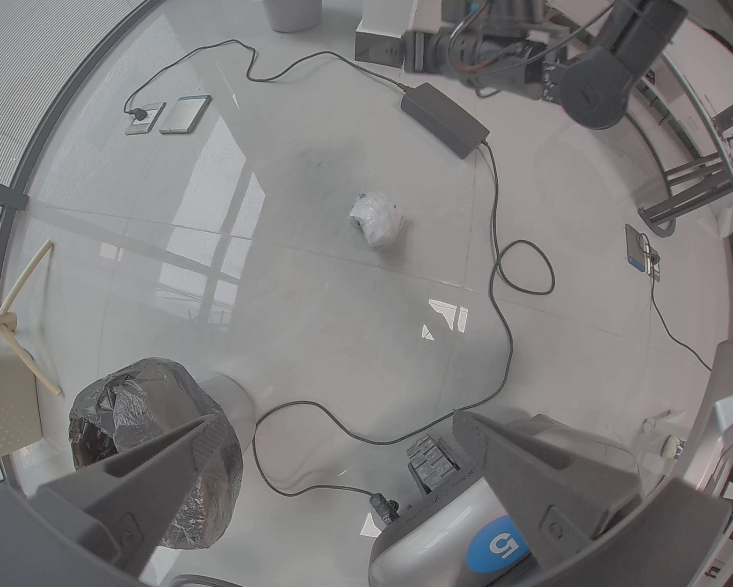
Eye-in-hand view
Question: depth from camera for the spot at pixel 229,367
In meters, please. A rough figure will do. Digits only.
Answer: 0.42

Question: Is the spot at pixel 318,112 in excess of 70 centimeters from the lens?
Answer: nope

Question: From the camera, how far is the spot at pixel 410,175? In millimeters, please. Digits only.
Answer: 497

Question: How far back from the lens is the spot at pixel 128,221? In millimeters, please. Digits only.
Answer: 417

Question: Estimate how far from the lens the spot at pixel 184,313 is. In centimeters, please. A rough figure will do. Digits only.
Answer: 42

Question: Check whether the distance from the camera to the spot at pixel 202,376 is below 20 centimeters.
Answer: nope

